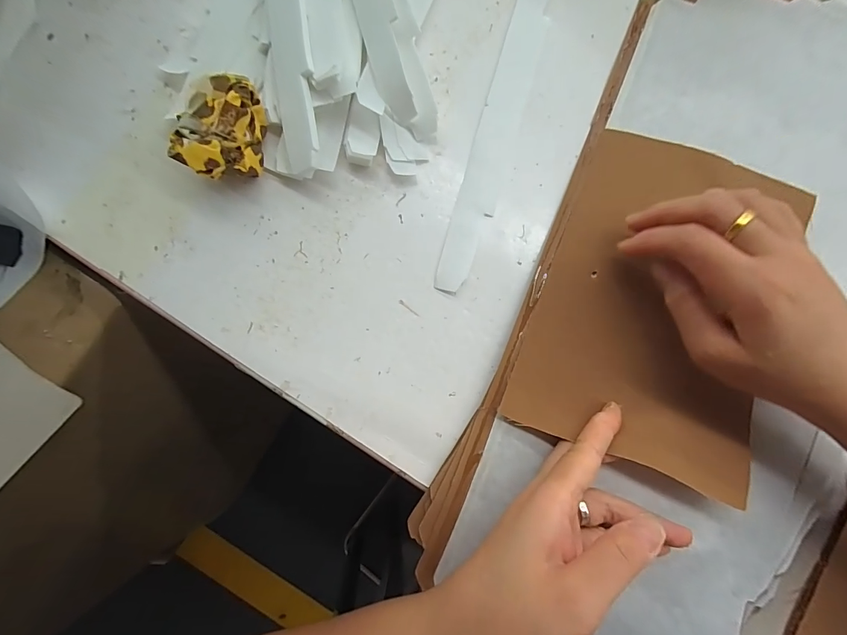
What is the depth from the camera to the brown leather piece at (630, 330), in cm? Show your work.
Edge pixels: (702, 150), (620, 458)
Physical size parallel to the image plane ~ 19.5 cm
Size in pixels = sqrt((702 - 620)**2 + (458 - 150)**2) = 319 px
Focal length ~ 390 px
Distance from the camera = focal length * physical size / size in pixels = 390 * 19.5 / 319 = 23.8 cm
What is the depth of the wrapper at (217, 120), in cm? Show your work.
Edge pixels: (216, 73), (216, 178)
Physical size parallel to the image plane ~ 6.4 cm
Size in pixels = 178 - 73 = 105 px
Distance from the camera = focal length * physical size / size in pixels = 390 * 6.4 / 105 = 23.8 cm
